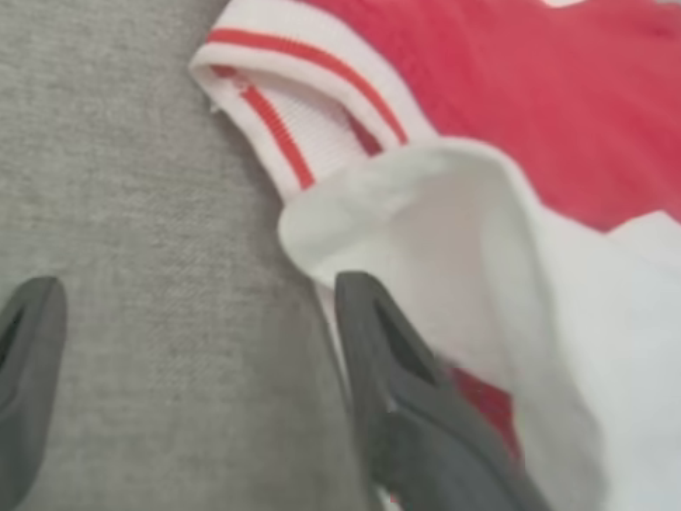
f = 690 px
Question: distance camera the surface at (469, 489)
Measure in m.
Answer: 0.073 m

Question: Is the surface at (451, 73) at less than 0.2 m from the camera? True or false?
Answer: true

